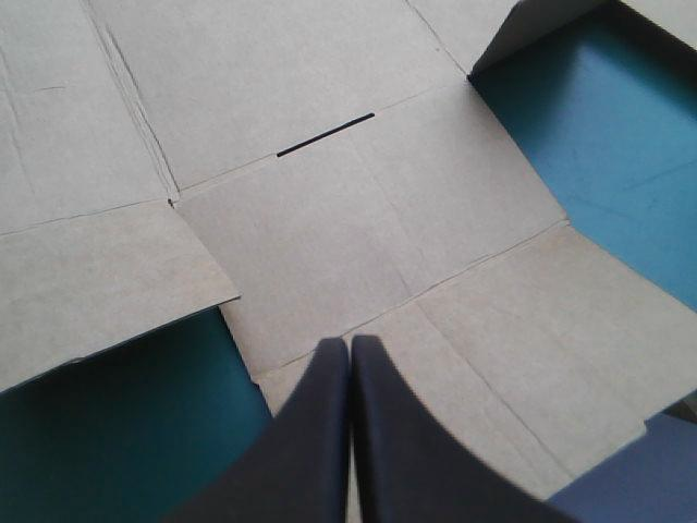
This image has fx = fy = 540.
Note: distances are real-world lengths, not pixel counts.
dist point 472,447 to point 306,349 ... 8.3 cm
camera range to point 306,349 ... 24.6 cm
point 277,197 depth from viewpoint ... 27.4 cm
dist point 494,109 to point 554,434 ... 16.8 cm
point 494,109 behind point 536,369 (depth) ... 5.2 cm
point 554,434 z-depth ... 23.5 cm
